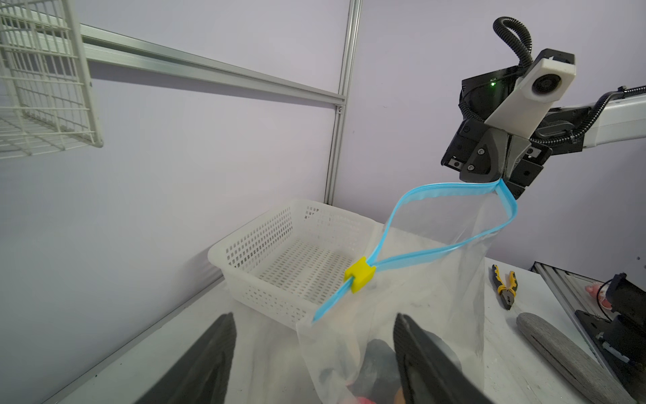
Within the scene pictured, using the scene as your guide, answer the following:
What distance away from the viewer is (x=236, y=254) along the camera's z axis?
1.521ft

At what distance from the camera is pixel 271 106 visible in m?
0.531

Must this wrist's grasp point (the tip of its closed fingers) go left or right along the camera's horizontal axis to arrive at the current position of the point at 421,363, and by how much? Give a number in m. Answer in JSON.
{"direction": "right", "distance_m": 0.034}

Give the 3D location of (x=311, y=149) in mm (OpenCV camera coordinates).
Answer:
(-22, -153, 755)

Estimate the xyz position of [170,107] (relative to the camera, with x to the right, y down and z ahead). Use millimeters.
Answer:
(-220, -128, 339)

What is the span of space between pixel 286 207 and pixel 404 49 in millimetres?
614

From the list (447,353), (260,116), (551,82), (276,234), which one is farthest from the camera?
(276,234)

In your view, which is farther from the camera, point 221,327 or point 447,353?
point 447,353

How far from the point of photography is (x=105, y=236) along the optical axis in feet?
1.012

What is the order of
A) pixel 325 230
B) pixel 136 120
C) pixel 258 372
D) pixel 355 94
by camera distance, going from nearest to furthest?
pixel 136 120 < pixel 258 372 < pixel 325 230 < pixel 355 94

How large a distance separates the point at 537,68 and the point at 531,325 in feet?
1.495

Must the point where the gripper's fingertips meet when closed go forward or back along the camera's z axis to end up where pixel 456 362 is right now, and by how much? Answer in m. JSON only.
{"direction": "forward", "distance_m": 0.123}

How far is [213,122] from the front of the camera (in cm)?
40.8

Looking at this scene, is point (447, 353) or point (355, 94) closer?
point (447, 353)

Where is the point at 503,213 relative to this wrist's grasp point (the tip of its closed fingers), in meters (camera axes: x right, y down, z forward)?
(0.164, -0.039, 0.105)

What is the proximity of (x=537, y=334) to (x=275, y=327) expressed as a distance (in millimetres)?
491

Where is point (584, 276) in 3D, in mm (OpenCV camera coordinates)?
(810, 219, 686)

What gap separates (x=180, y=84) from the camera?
343mm

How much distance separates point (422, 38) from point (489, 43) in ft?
0.611

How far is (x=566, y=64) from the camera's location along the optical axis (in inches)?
8.80

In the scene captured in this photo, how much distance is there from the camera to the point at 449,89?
71.8 centimetres

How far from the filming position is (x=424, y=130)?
0.774m

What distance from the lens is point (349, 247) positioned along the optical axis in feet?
2.097

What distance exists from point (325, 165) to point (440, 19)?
555mm

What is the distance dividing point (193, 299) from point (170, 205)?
189 millimetres

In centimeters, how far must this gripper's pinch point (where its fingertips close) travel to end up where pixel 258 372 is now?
32.2
